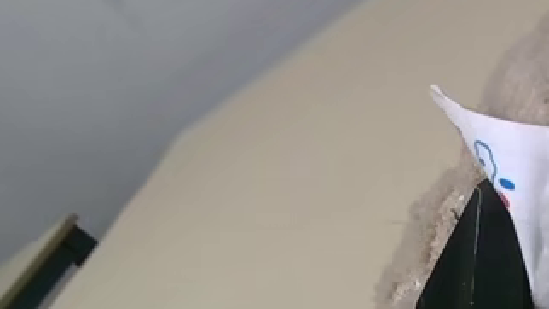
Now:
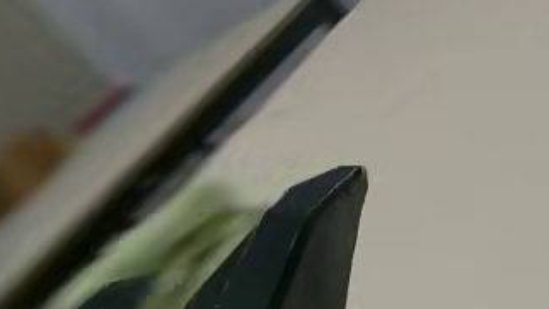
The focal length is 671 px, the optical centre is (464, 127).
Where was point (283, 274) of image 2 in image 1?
on the gripper
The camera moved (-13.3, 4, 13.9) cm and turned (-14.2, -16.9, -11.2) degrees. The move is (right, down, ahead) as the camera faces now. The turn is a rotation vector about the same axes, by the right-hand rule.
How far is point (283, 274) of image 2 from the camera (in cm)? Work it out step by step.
In image 1: it moves with the camera, so can't triangulate
Depth ≈ 8.9 cm
